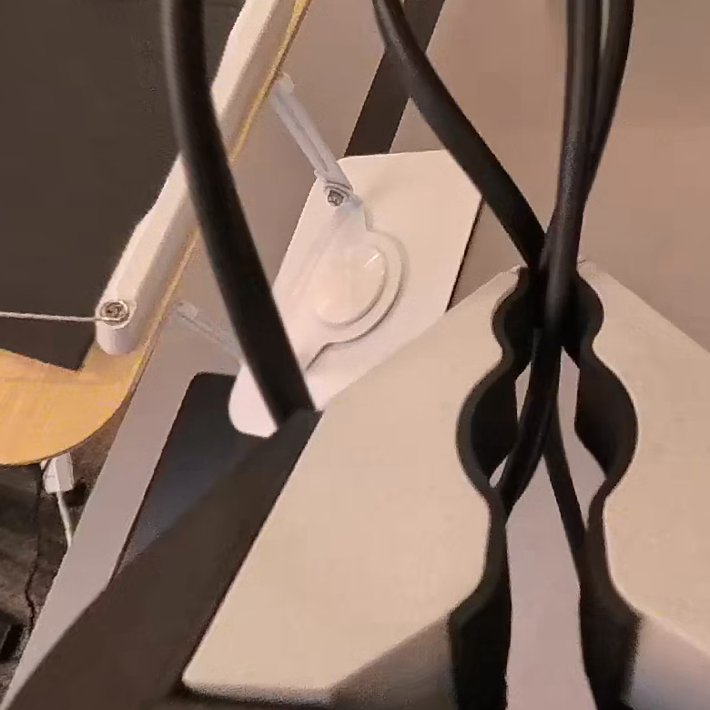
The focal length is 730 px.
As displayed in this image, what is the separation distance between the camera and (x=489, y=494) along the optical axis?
8.1 cm

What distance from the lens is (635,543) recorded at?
7.1 cm

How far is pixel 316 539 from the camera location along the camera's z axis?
0.267 ft

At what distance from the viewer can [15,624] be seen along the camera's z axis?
1.878 metres

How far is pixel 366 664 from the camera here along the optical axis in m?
0.067

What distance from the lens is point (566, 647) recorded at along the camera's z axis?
1.136ft

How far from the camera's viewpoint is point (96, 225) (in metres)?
0.384

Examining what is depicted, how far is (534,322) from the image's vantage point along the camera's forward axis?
0.407 ft
